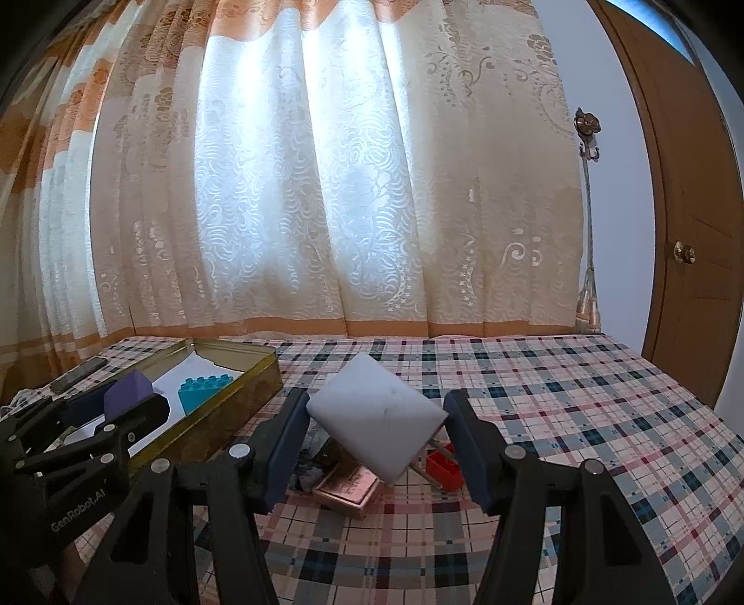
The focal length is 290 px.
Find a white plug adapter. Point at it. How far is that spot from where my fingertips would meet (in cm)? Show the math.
Where the fingertips would meet: at (377, 399), depth ≈ 12.9 cm
White plug adapter: at (372, 419), depth ≈ 10.2 cm
Forward = object depth - fingertip depth = 10.2 - 12.9 = -2.7 cm
Right of the fingertips ≈ -0.2 cm
Down from the fingertips ≈ 0.0 cm
Straight-line distance = √(forward² + right² + down²) = √((-2.7)² + (-0.2)² + 0.0²) = 2.7 cm
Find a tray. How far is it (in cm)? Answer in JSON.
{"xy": [232, 399], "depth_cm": 26.2}
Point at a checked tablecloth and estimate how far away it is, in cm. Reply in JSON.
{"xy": [581, 396], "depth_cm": 28.4}
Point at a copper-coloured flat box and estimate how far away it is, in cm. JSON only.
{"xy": [346, 488], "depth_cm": 18.1}
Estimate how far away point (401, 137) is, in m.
0.399
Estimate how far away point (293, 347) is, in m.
0.497
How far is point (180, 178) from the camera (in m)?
0.427
